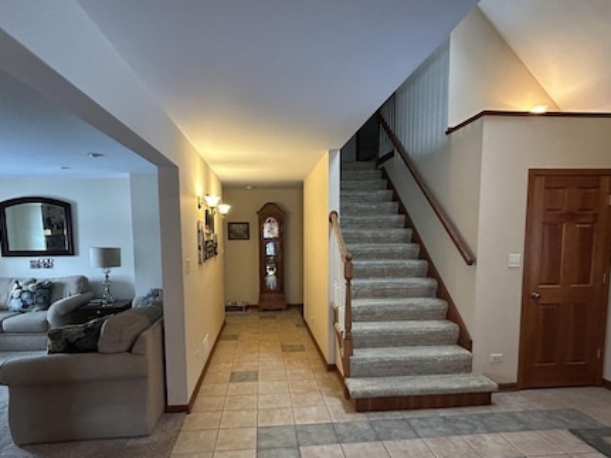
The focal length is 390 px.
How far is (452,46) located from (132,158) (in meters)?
3.68

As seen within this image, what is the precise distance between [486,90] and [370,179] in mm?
2168

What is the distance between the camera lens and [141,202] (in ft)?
18.0

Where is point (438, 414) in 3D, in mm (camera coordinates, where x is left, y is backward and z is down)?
(-1107, -3110, 1554)

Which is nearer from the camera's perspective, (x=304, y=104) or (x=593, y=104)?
(x=304, y=104)

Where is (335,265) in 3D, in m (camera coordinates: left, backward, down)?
(-0.31, -4.14, 0.41)

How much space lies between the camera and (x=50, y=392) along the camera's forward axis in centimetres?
262

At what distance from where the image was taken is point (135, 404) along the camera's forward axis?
2721 mm

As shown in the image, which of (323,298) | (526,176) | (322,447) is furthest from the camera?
(323,298)

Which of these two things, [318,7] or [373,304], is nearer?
[318,7]

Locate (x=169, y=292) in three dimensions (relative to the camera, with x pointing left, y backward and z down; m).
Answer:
(1.12, -3.11, 0.53)

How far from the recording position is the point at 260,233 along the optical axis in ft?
22.8

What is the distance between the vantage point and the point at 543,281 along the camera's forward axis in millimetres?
3665

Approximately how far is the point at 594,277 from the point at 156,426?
4.12 metres

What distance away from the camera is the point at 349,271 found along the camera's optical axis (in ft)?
11.6

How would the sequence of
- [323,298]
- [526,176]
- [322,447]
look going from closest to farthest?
[322,447], [526,176], [323,298]

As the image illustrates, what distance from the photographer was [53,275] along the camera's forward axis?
5.69m

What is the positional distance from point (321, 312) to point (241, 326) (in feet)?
6.19

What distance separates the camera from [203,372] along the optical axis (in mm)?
3904

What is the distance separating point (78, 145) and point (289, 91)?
94.9 inches

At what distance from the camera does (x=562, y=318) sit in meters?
3.68

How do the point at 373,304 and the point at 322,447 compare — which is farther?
the point at 373,304

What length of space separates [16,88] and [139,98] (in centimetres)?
82
